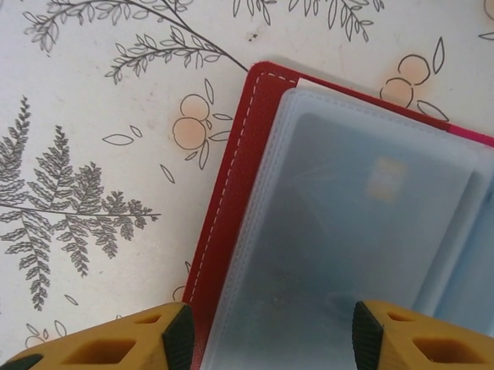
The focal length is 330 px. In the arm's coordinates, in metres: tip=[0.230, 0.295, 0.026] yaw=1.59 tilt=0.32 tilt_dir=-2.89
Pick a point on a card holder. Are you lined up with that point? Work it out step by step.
Card holder: at (222, 224)
Spot straight below the gripper: (275, 307)
Gap right in the picture ≈ -0.017 m
Gap up in the picture ≈ 0.024 m
Picture right, in the arm's axes = (cos(yaw), sin(yaw)) = (cos(1.59), sin(1.59)) = (-0.019, 1.000)
Picture up, in the arm's axes = (-sin(yaw), cos(yaw)) = (-1.000, -0.019)
Move = gap right × picture right + gap up × picture up = -0.017 × (-0.019, 1.000) + 0.024 × (-1.000, -0.019) = (-0.024, -0.017) m
Goal = tip + move = (0.230, 0.295) + (-0.024, -0.017) = (0.206, 0.278) m
Length of the move = √((-0.024)² + (-0.017)²) = 0.029 m
Lined up (within 0.02 m)? 0.029 ≥ 0.02, so no
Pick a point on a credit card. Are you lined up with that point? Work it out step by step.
Credit card: at (372, 214)
Spot straight below the gripper: (275, 307)
Gap right in the picture ≈ 0.028 m
Gap up in the picture ≈ 0.028 m
Picture right, in the arm's axes = (cos(yaw), sin(yaw)) = (cos(1.59), sin(1.59)) = (-0.019, 1.000)
Picture up, in the arm's axes = (-sin(yaw), cos(yaw)) = (-1.000, -0.019)
Move = gap right × picture right + gap up × picture up = 0.028 × (-0.019, 1.000) + 0.028 × (-1.000, -0.019) = (-0.029, 0.027) m
Goal = tip + move = (0.230, 0.295) + (-0.029, 0.027) = (0.201, 0.322) m
Length of the move = √((-0.029)² + 0.027²) = 0.040 m
Lined up (within 0.02 m)? 0.040 ≥ 0.02, so no
